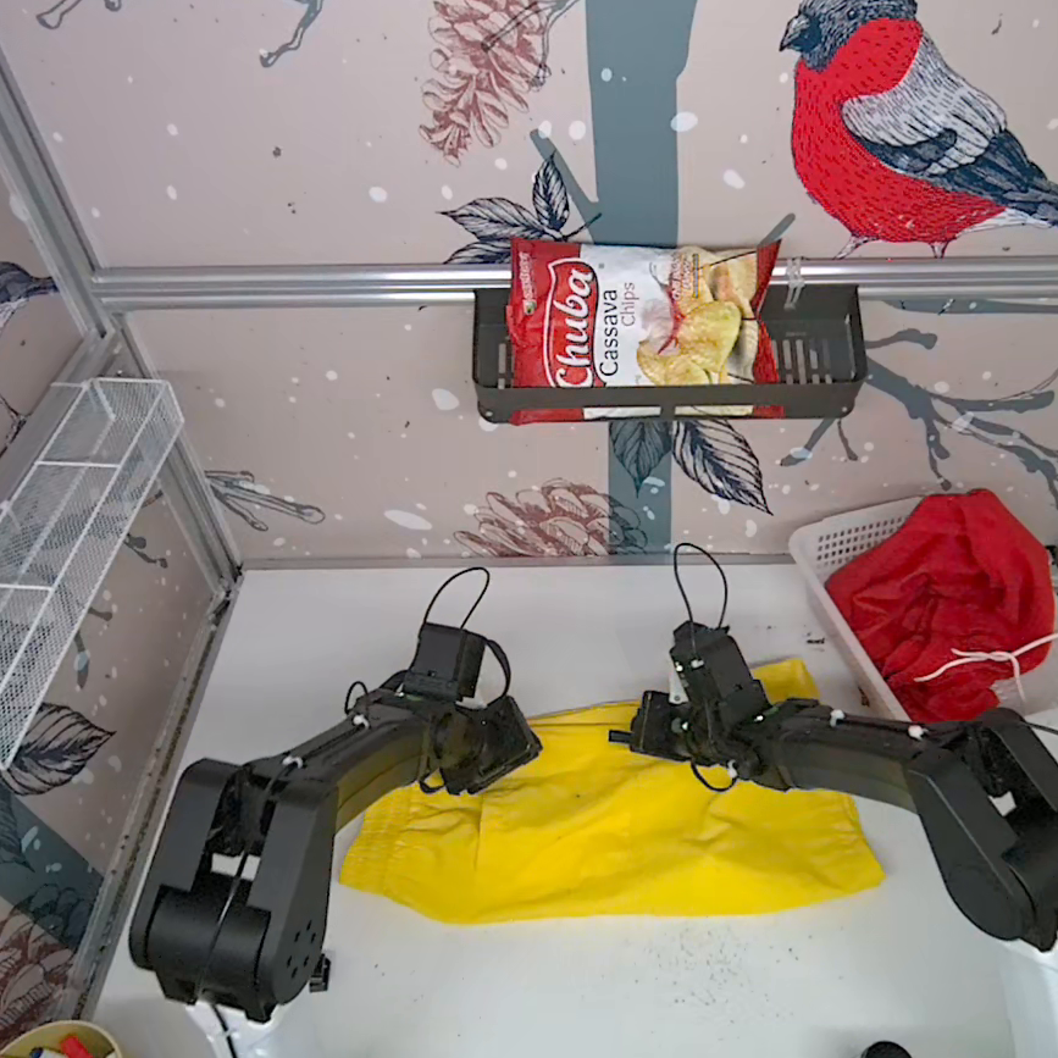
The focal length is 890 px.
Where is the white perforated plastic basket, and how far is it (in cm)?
(826, 539), 115.4 cm
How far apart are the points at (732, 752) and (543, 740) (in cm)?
28.1
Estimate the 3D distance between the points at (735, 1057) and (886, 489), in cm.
76.6
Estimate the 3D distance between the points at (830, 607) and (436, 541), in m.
0.56
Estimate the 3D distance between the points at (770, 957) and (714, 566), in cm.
39.8
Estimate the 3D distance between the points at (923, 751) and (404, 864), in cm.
54.5
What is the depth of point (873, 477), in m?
1.21
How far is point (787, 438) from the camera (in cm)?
116.8
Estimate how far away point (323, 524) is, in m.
1.25
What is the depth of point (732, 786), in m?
0.92
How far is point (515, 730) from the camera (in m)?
0.88
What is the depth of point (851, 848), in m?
0.93
